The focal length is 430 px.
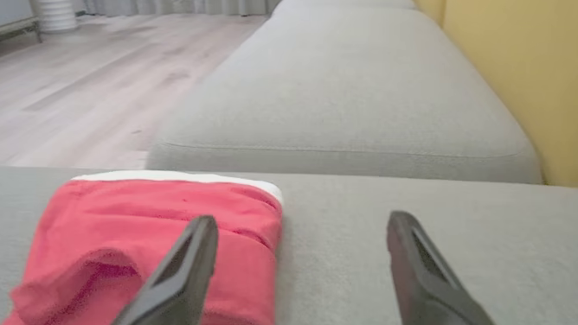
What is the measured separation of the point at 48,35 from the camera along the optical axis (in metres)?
3.065

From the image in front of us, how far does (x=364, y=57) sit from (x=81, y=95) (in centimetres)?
144.6

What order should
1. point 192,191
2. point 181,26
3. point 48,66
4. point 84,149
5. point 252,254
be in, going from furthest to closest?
point 181,26 → point 48,66 → point 84,149 → point 192,191 → point 252,254

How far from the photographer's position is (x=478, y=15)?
1008 millimetres

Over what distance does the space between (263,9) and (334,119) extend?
3.234 metres

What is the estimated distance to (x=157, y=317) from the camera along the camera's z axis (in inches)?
2.92

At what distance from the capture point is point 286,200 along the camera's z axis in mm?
366

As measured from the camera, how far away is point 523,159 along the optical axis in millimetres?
549

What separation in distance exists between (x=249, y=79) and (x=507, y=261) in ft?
1.795

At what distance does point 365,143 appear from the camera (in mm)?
560

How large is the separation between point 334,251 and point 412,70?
1.812 ft

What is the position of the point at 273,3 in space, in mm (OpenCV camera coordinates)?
(-122, -1296, 3576)

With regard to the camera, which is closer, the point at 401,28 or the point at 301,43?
the point at 301,43

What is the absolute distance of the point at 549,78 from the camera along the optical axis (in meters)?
0.601

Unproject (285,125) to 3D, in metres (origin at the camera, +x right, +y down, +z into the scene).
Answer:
(-0.005, -0.050, 0.597)

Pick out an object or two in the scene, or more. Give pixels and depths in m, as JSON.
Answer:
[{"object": "folded garment", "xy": [115, 255], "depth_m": 0.203}]

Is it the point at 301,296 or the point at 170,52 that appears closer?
the point at 301,296

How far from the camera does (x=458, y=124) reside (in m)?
0.583
